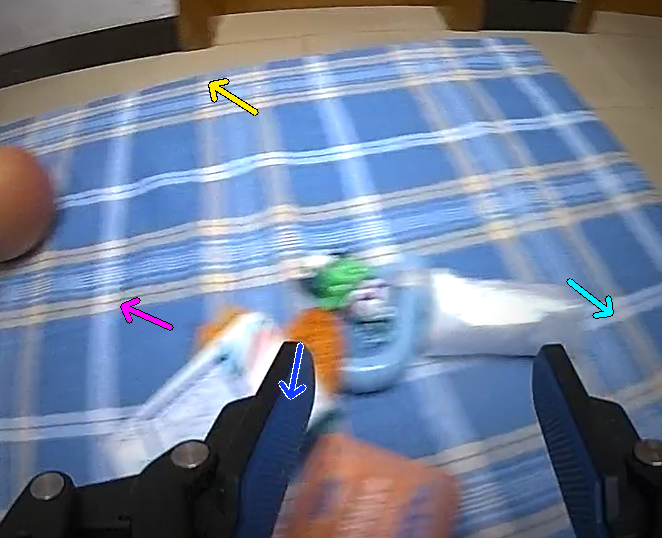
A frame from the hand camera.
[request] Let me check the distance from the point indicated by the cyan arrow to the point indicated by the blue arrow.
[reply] 194 mm
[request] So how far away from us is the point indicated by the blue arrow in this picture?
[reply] 109 mm
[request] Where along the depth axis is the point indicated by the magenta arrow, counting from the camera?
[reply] 258 mm
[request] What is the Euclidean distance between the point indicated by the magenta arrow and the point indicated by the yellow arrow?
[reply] 200 mm
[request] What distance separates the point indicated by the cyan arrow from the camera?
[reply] 233 mm
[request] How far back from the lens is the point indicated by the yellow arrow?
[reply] 377 mm
